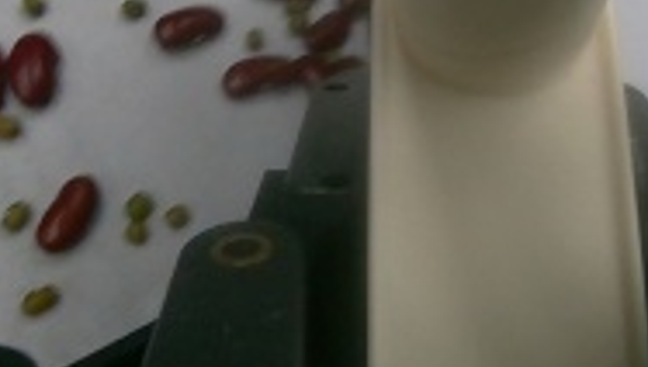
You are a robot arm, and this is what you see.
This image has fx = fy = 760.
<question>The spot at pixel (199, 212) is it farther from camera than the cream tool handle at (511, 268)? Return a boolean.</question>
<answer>true</answer>
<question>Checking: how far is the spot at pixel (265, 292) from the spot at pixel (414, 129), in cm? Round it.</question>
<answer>About 3 cm apart.</answer>
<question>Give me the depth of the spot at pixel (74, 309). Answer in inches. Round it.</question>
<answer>I'd estimate 5 in.</answer>
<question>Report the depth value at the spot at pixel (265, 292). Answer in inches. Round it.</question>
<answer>Roughly 3 in from the viewpoint.</answer>
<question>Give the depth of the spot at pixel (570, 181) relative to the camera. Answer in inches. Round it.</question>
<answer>About 3 in.</answer>
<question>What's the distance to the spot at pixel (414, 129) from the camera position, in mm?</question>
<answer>Maybe 84 mm.</answer>
